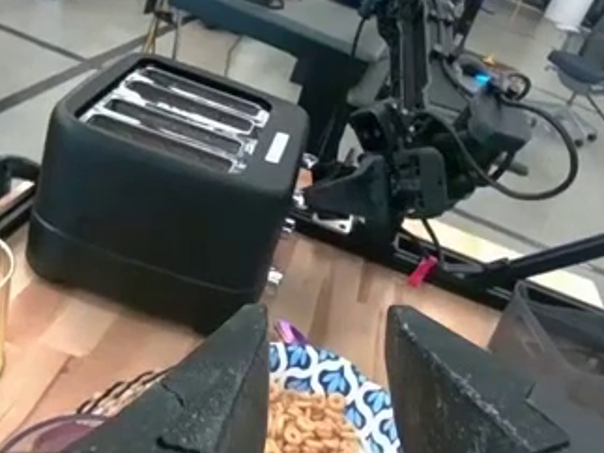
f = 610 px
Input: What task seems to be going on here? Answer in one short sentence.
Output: A robot gripper seems to be reaching toward a patterned dish of ring-shaped cereal.
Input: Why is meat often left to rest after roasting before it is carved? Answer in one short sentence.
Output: Resting helps the meat hold on to its juices when it is cut.
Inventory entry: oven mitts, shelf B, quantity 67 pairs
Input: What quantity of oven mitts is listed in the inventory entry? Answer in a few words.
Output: 67 pairs
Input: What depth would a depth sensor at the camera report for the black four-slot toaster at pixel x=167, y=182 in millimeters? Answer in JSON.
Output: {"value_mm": 495}
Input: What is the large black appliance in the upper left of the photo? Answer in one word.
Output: Toaster
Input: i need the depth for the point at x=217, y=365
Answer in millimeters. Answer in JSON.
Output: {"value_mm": 79}
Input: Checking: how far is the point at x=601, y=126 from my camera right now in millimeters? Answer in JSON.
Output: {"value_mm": 4638}
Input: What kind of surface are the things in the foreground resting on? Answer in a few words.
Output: A wooden tabletop
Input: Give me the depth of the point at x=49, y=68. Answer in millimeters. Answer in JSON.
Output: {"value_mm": 2839}
